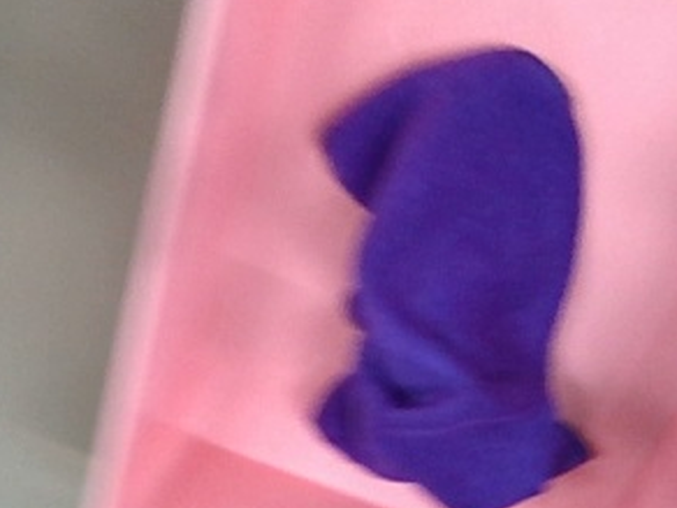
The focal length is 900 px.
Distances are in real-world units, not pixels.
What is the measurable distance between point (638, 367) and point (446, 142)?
0.15 metres

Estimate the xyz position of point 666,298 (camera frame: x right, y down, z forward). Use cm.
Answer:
(14.4, 2.0, 39.6)

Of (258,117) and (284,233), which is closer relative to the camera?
(258,117)

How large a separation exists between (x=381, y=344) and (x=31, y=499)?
0.27 metres

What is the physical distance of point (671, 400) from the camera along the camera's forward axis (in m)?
0.42

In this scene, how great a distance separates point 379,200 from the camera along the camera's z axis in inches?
14.36

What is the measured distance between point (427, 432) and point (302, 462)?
11.2 centimetres

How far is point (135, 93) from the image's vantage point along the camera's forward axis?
15.75 inches

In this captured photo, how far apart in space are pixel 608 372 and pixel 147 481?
0.23 m

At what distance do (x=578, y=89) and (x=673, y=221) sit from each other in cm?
7.0

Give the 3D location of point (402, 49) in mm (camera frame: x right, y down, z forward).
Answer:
(26, -83, 372)

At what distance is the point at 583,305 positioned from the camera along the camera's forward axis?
40.4 centimetres

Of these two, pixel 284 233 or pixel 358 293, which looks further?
pixel 284 233

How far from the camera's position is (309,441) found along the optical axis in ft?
1.51

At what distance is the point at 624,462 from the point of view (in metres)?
0.43

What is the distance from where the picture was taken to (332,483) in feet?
1.54

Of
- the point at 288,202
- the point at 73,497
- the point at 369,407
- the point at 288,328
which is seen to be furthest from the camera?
the point at 73,497

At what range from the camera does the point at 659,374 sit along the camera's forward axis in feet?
1.35

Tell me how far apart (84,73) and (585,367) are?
0.866 ft

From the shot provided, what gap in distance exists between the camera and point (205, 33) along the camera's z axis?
0.28 metres

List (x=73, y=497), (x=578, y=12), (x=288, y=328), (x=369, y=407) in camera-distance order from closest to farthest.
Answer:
(x=578, y=12)
(x=369, y=407)
(x=288, y=328)
(x=73, y=497)

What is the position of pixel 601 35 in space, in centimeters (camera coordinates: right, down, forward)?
(10.2, -8.4, 35.6)

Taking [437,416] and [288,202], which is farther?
[288,202]
